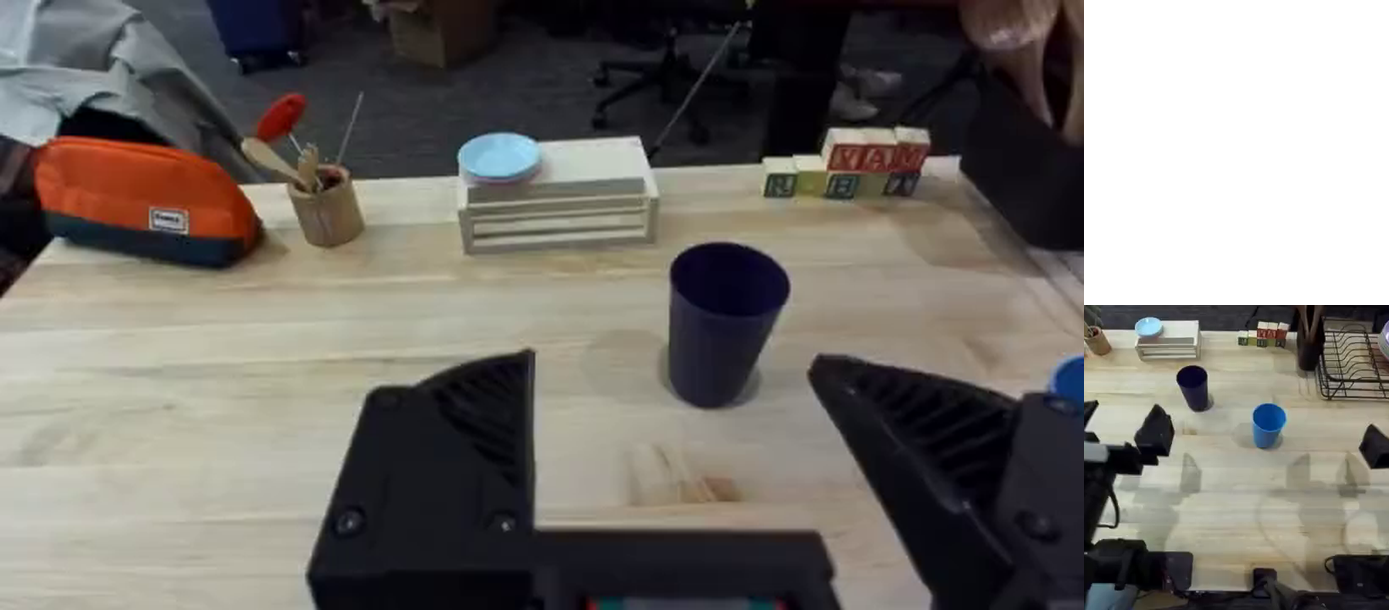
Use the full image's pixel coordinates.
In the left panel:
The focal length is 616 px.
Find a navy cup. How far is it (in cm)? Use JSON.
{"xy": [727, 322], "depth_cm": 37.2}
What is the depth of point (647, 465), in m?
0.421
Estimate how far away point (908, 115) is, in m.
2.505
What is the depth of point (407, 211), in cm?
64.8
